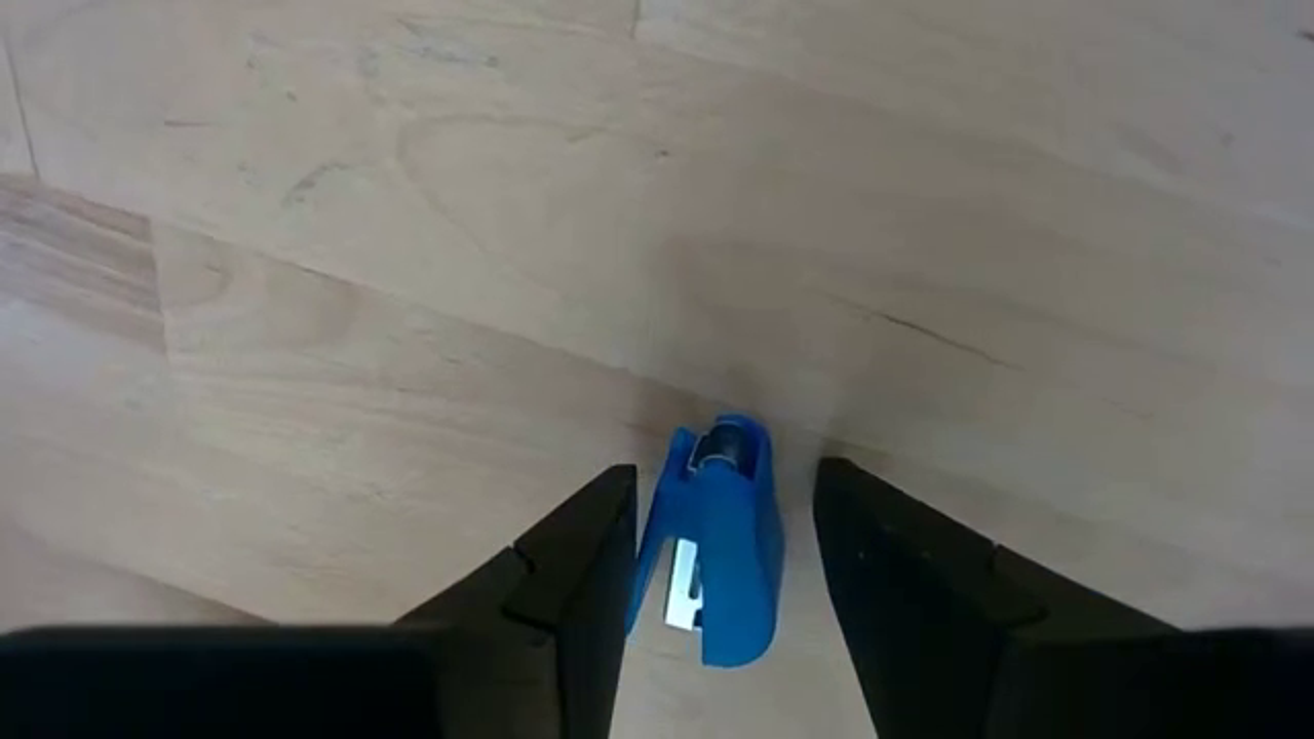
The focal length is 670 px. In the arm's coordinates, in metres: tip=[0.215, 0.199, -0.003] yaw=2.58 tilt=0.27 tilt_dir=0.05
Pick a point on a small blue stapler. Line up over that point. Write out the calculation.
Small blue stapler: pixel (715, 545)
Going straight down, the gripper lands at: (724, 485)
Gap right in the image ≈ 0.000 m
Gap up in the image ≈ 0.001 m
Image right, in the arm's axes = (cos(yaw), sin(yaw)) = (cos(2.58), sin(2.58)) = (-0.846, 0.533)
Image up, in the arm's axes = (-sin(yaw), cos(yaw)) = (-0.533, -0.846)
Move = gap right × image right + gap up × image up = 0.000 × (-0.846, 0.533) + 0.001 × (-0.533, -0.846) = (-0.001, -0.001) m
Target = tip + move = (0.215, 0.199) + (-0.001, -0.001) = (0.214, 0.198) m
Distance to move = √((-0.001)² + (-0.001)²) = 0.001 m
Lined up before the move (within 0.02 m)? 0.001 < 0.02, so yes
